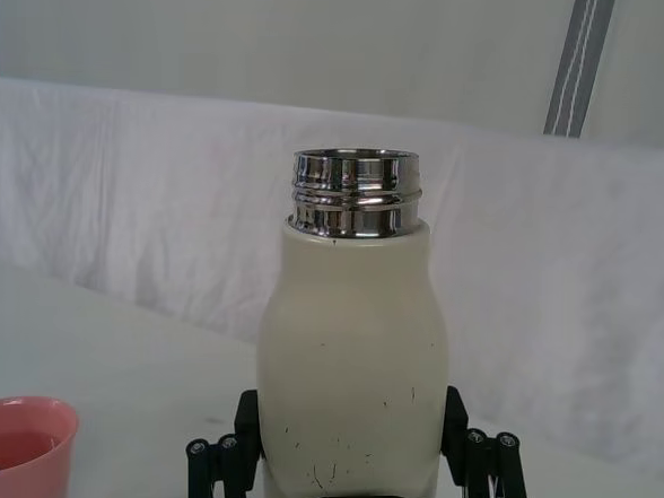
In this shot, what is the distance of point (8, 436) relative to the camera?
256mm

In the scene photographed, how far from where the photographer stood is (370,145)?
54.4cm

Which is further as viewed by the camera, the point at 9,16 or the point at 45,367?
the point at 9,16

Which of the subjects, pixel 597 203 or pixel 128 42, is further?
pixel 128 42

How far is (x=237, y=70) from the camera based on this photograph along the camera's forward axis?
0.875m

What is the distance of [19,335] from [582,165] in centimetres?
65.8

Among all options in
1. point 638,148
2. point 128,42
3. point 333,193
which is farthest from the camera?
point 128,42

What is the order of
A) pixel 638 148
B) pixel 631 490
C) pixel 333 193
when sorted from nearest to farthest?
pixel 333 193
pixel 631 490
pixel 638 148

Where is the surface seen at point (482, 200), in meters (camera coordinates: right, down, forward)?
(0.170, -0.055, 0.502)

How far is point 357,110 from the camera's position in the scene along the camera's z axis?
0.791 metres

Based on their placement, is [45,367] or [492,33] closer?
[45,367]

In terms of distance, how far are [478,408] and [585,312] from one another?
0.167m

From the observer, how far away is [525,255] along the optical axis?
492 mm

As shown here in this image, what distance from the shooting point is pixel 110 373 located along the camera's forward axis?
0.462 m

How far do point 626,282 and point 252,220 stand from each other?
455 mm

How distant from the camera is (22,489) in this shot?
0.703 ft

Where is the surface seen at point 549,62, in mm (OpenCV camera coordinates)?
(325, -279, 665)

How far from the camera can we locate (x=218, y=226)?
2.118ft

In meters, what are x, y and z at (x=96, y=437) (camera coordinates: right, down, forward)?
(-0.193, 0.155, 0.359)

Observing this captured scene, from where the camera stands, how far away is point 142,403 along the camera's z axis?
41.7cm

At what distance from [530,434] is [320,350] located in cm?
48.7

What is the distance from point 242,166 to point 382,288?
52.7 centimetres

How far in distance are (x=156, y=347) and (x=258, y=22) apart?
2.084ft
